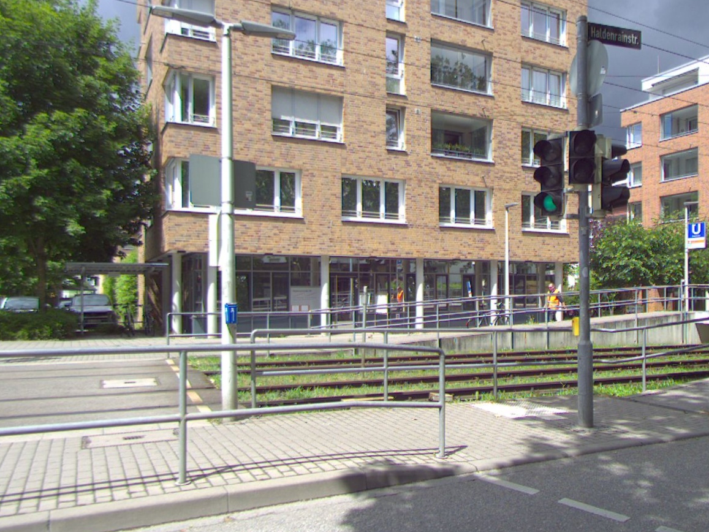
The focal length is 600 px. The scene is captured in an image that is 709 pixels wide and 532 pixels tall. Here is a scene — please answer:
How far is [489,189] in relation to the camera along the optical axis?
83.9 feet

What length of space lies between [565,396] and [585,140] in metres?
3.36

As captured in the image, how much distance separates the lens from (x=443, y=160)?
80.6 feet

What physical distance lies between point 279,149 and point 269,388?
14.2 m

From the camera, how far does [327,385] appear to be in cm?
944

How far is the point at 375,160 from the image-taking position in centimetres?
2328

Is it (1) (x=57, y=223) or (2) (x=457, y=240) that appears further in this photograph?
(2) (x=457, y=240)

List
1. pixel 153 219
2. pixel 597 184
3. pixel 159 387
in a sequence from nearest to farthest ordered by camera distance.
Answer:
pixel 597 184, pixel 159 387, pixel 153 219

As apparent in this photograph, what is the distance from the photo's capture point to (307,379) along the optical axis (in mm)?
9622

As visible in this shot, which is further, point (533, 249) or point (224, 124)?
point (533, 249)

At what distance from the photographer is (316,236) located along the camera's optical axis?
22.2m

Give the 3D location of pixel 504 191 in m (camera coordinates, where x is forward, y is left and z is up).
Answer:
(25.73, -6.50, 3.09)

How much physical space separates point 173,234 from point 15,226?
14.2 feet

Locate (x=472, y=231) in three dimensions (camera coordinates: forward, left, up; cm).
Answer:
(2503, -498, 138)

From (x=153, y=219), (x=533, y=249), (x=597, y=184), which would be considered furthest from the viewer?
(x=533, y=249)

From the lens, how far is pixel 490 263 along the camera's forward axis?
1014 inches

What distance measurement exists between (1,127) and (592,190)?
1865cm

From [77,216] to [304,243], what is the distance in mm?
7731

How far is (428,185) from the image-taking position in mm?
24237

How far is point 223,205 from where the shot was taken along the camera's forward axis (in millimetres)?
6462

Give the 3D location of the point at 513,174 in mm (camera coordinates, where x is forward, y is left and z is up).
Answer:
(26031, -6975, 3853)

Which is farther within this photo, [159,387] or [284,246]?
[284,246]

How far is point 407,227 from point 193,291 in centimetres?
831
